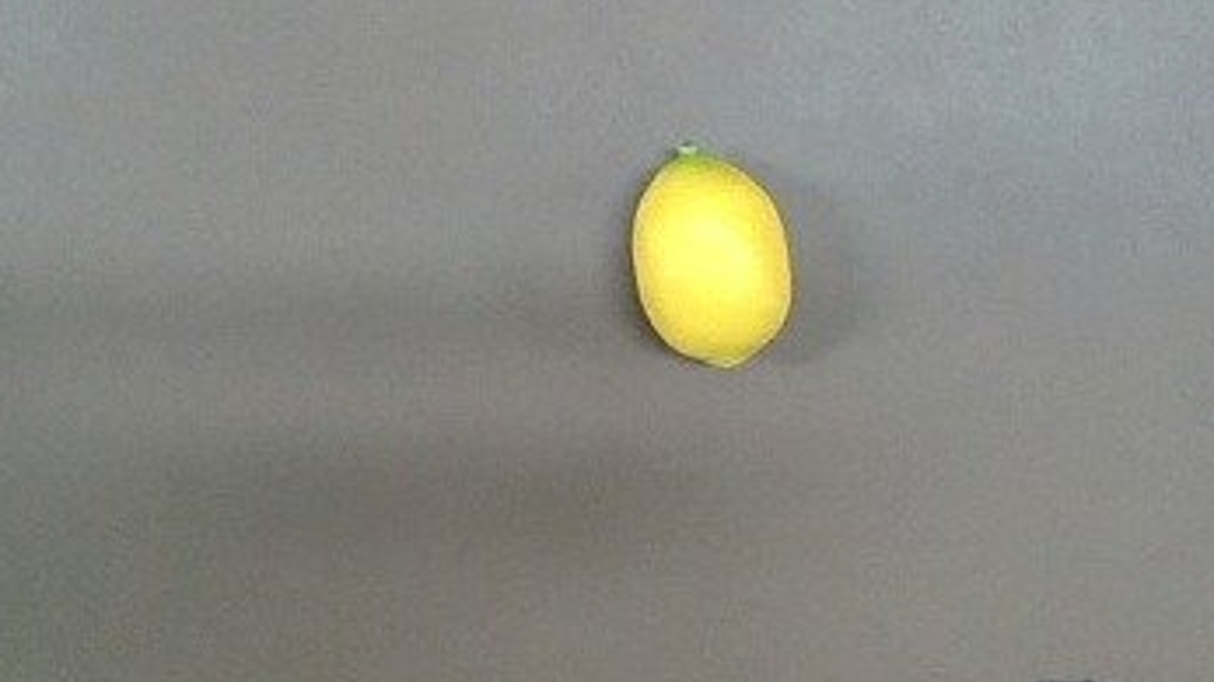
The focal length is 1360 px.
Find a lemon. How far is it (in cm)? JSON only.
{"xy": [708, 225], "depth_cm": 52.5}
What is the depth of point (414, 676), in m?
0.60
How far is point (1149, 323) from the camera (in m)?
0.58
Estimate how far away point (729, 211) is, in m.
0.53
